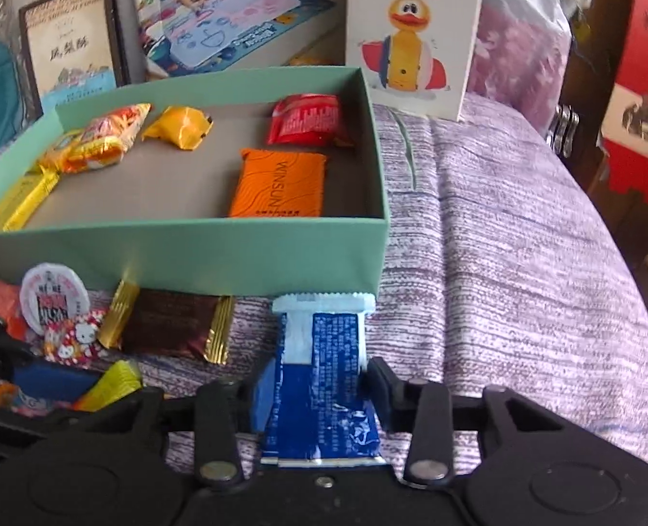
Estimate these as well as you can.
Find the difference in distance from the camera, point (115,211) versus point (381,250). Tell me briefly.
The difference in camera distance, point (115,211) minus point (381,250), is 8.4 cm.
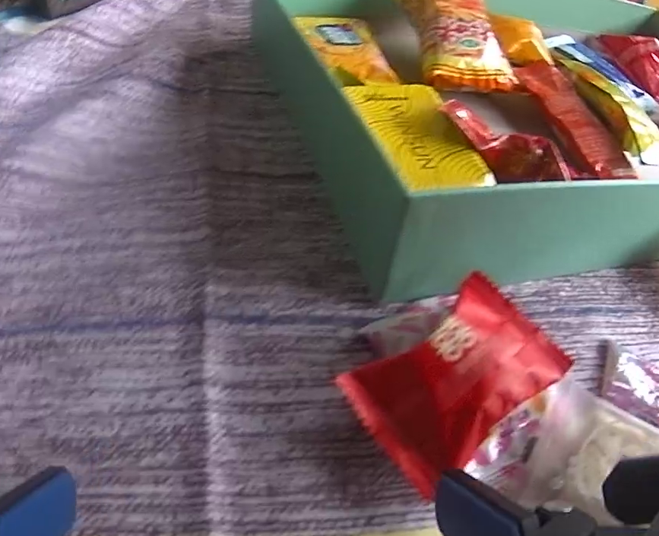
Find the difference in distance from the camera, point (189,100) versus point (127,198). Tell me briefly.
The difference in camera distance, point (189,100) minus point (127,198), is 5.6 cm.
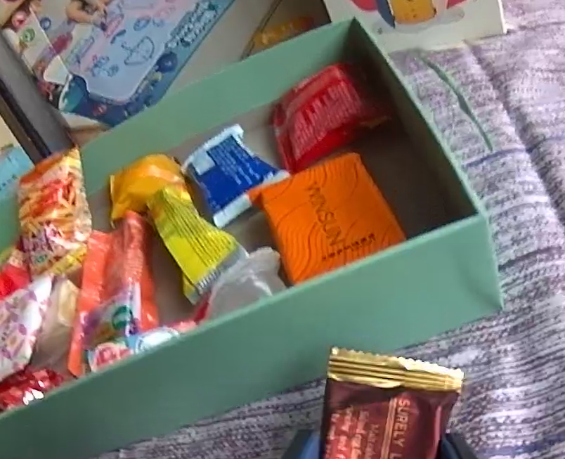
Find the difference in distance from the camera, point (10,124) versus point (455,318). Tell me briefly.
The difference in camera distance, point (10,124) minus point (455,318), is 34.2 cm.
